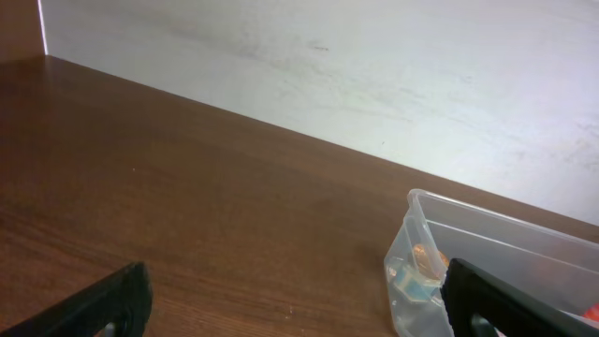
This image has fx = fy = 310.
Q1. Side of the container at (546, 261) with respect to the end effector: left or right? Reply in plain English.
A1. Measured against the claw, the container at (546, 261) lies right.

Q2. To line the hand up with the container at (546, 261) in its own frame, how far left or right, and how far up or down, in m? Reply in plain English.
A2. The sideways and vertical offset from the gripper's axis to the container at (546, 261) is 0.288 meters to the right and 0.181 meters down.

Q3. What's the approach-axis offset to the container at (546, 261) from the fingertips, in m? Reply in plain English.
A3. The forward offset of the container at (546, 261) from the gripper's fingertips along the approach axis is 0.199 meters.

